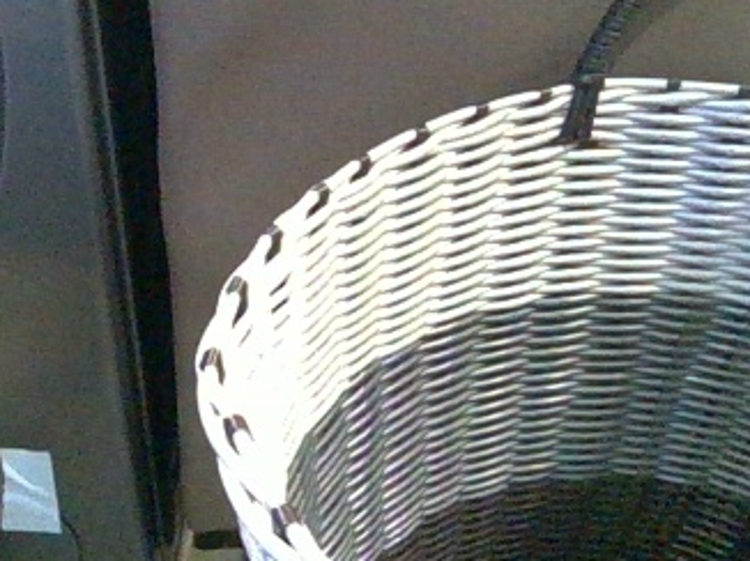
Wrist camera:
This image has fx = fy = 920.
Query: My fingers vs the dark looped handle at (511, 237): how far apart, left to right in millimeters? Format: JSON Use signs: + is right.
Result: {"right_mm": 100}
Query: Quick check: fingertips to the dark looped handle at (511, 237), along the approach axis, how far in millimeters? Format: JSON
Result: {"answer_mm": 308}
